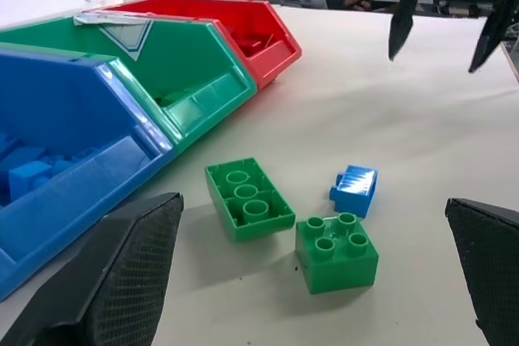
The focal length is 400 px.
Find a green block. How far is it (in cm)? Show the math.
Pixel: (253, 209)
Edge pixels: (218, 211), (273, 186)
Span in the image = √((273 - 218)² + (211 - 186)²) = 60 px
Physical span ≈ 3.3 cm
Distance from the camera = focal length · physical span / span in the image = 400 · 3.3 / 60 = 22.0 cm
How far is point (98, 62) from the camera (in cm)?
22.6
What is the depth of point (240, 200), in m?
0.21
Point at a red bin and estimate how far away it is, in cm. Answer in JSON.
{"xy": [251, 25], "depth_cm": 43.5}
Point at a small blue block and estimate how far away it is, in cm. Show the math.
Pixel: (352, 192)
Edge pixels: (334, 185), (373, 194)
Span in the image = √((373 - 334)² + (194 - 185)²) = 40 px
Physical span ≈ 2.3 cm
Distance from the camera = focal length · physical span / span in the image = 400 · 2.3 / 40 = 23.0 cm
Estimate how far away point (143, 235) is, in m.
0.08
